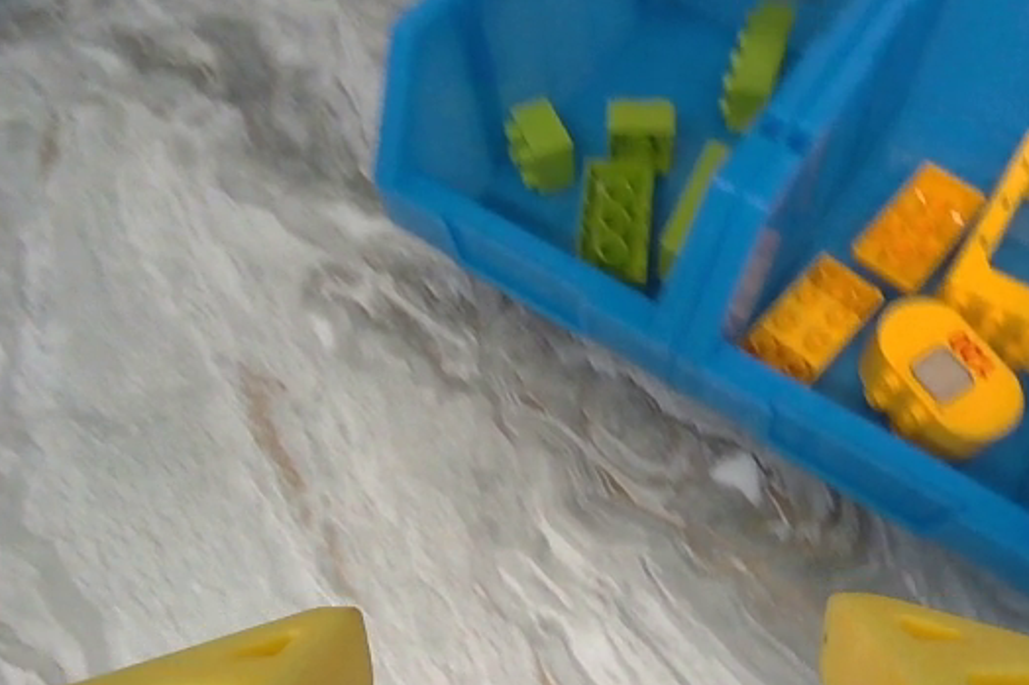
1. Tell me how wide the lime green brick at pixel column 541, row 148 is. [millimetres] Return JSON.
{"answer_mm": 29}
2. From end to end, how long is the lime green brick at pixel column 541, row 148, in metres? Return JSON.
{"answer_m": 0.045}
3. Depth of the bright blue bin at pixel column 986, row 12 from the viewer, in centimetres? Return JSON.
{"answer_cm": 34.3}
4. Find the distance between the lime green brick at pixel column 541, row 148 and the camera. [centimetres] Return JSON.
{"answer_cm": 36.0}
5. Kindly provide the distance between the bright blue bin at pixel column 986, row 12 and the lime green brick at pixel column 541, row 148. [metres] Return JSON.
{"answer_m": 0.211}
